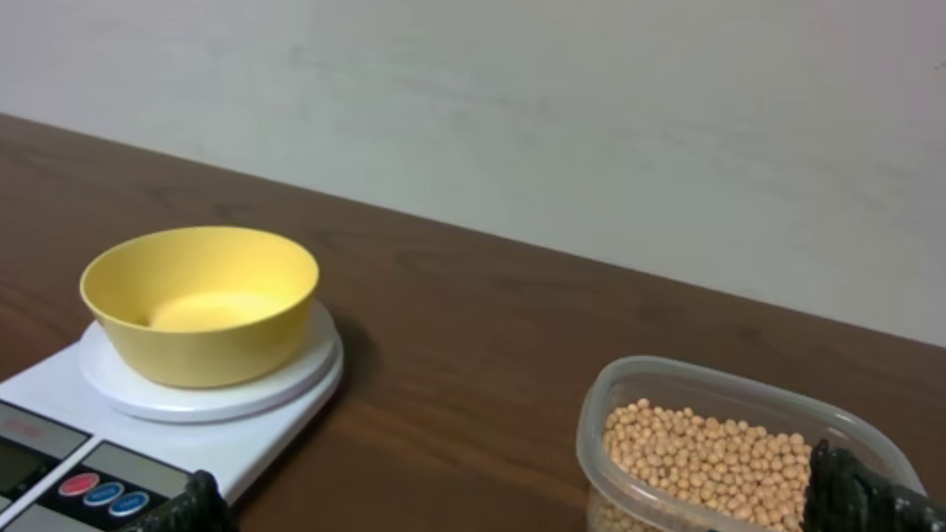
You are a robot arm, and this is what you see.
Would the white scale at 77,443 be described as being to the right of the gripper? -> No
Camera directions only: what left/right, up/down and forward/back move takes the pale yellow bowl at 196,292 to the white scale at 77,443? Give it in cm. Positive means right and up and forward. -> (-1.7, -7.8, -8.1)
